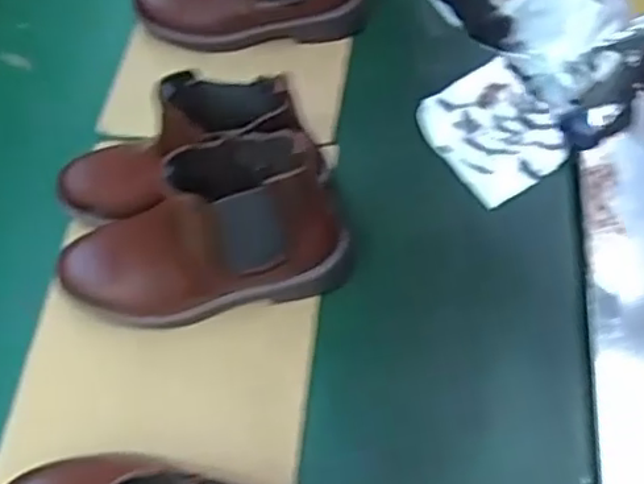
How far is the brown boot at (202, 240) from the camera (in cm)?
61.6
